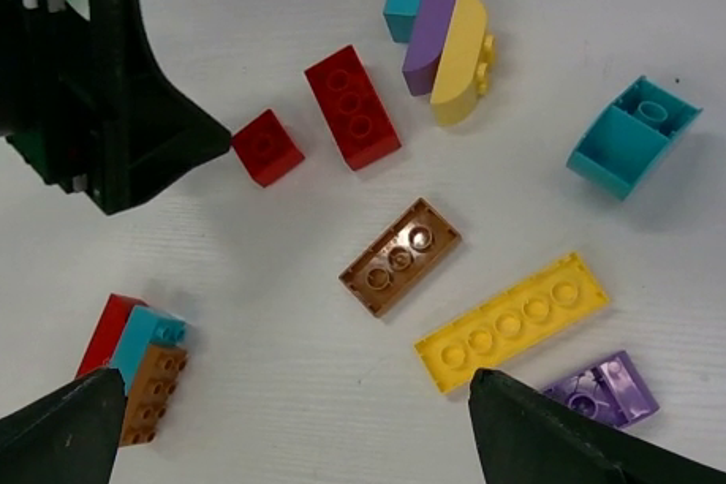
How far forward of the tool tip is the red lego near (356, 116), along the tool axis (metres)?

0.221m

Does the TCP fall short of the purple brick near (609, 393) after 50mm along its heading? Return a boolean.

True

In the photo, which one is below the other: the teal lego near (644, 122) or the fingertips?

The fingertips

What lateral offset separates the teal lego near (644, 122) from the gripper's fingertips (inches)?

Right: 6.2in

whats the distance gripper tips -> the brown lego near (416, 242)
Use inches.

8.3in

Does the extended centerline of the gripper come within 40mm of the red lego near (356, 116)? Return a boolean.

False

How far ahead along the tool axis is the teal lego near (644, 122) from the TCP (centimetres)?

16.0cm

